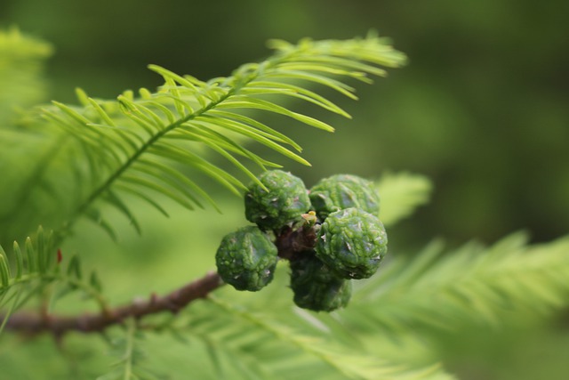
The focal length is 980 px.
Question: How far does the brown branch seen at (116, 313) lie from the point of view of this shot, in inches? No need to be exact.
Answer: 12 inches

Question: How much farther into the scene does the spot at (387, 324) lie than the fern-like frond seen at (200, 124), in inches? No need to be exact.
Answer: 3 inches

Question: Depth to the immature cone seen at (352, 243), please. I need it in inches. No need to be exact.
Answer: 10 inches

